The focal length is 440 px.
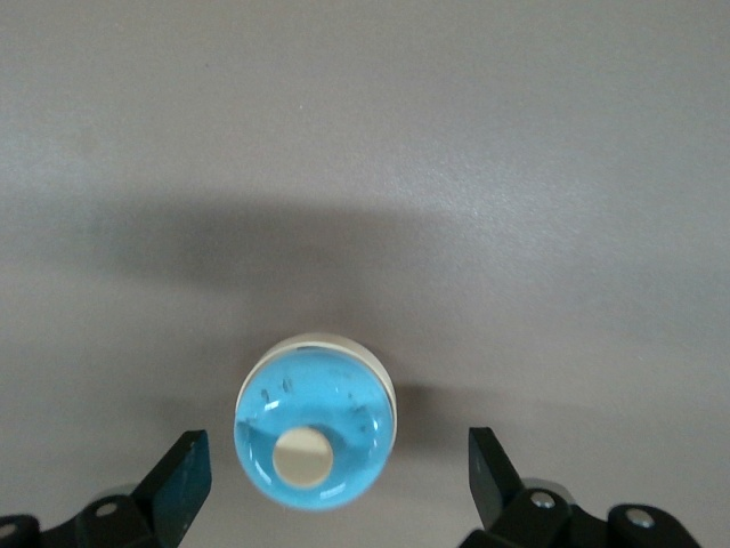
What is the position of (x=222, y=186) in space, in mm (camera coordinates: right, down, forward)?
(-57, -35, 172)

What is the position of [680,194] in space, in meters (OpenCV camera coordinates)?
(0.121, -0.031, 0.169)

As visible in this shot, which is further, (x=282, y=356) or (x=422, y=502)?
(x=422, y=502)

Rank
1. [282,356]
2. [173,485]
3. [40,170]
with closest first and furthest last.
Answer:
[173,485]
[282,356]
[40,170]

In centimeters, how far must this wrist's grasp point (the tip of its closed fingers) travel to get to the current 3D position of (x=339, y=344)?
3.4

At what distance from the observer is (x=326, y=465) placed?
14.0 cm

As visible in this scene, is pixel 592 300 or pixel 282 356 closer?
pixel 282 356

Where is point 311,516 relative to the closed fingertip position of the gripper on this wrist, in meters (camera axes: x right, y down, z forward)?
(-0.013, 0.043, 0.023)

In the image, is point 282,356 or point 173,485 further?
point 282,356

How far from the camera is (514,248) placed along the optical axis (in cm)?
17.3

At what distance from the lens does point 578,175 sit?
0.169m

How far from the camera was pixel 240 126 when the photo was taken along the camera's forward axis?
0.556 feet

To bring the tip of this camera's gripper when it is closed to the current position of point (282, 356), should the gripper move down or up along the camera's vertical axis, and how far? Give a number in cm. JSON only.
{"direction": "up", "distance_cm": 3.2}

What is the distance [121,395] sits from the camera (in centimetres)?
18.2

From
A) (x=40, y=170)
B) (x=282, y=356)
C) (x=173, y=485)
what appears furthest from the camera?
(x=40, y=170)

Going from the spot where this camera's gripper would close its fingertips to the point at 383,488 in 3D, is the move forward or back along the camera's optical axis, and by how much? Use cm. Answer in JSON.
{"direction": "forward", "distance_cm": 2.1}

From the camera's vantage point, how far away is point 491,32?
0.536ft

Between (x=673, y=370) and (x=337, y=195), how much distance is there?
15.2cm

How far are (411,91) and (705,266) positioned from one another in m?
0.134

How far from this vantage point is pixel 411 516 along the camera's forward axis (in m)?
0.186

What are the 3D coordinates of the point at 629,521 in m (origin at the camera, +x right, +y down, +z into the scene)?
(0.056, 0.053, 0.095)

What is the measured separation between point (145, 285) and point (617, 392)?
0.196m

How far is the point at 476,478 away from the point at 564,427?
0.207 feet

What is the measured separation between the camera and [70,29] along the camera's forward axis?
16.7 cm

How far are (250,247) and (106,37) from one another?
9.6 cm

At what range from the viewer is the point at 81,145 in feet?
0.562

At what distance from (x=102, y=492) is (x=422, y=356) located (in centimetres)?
14.8
